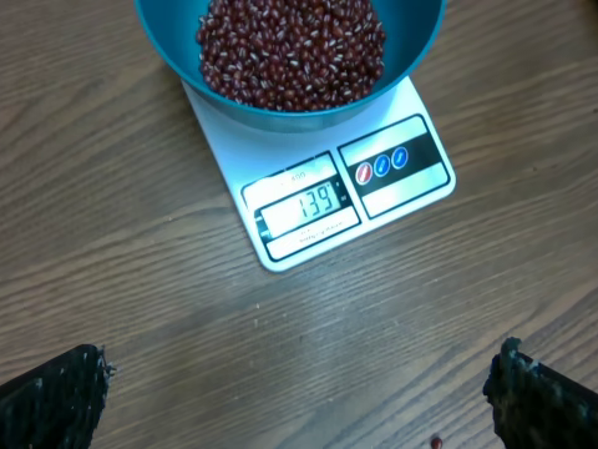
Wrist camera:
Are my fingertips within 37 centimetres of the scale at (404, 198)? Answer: yes
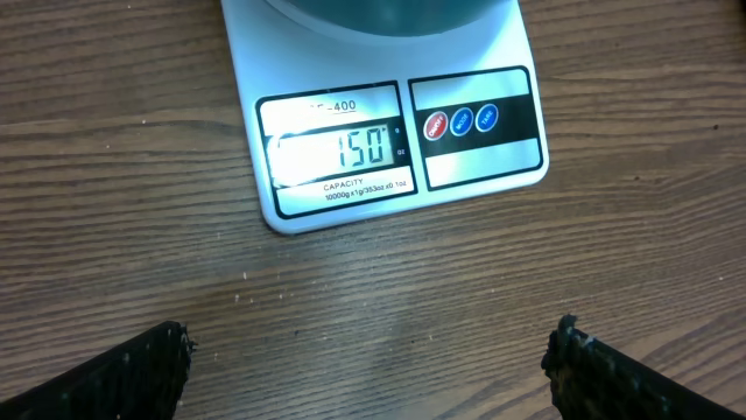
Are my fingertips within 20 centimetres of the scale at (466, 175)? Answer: yes
